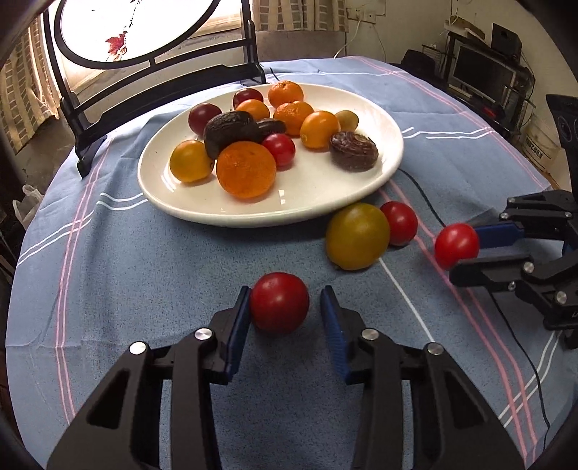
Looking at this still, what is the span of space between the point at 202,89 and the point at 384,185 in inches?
13.52

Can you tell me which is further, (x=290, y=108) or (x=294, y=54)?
(x=294, y=54)

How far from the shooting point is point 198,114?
0.206 m

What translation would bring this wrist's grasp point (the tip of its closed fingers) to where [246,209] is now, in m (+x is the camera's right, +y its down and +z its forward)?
(-0.028, -0.055, 0.027)

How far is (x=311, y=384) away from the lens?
0.096m

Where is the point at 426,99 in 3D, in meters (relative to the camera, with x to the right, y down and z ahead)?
(0.292, -0.287, 0.324)

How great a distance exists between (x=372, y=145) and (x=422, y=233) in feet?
0.268

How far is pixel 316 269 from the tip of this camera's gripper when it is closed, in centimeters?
2.5

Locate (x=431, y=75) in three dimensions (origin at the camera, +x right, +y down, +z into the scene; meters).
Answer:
(0.787, -0.873, 0.754)

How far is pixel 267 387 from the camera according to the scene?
9.6cm

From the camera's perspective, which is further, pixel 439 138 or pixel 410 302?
pixel 439 138

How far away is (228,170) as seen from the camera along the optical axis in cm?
14.0

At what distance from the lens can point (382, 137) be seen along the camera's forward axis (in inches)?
7.24

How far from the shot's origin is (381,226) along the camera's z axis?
0.118 m

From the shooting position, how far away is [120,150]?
252 millimetres

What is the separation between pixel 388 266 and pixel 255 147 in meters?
0.123

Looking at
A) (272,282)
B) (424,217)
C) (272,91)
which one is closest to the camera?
(272,282)

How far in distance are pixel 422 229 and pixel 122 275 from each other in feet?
0.768

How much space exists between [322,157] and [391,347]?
0.548 feet

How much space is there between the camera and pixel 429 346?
63mm

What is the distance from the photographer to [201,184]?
0.179m

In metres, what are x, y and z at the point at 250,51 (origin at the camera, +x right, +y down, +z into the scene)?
(-0.062, -0.324, 0.282)

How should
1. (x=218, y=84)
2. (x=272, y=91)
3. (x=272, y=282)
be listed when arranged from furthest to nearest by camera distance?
1. (x=218, y=84)
2. (x=272, y=91)
3. (x=272, y=282)

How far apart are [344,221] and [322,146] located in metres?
0.101

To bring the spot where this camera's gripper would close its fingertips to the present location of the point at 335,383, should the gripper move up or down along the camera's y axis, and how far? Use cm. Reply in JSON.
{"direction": "down", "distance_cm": 4.1}

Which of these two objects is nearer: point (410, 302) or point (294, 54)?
point (410, 302)

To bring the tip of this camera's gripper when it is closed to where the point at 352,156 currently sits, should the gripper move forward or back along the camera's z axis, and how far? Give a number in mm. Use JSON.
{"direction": "forward", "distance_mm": 29}
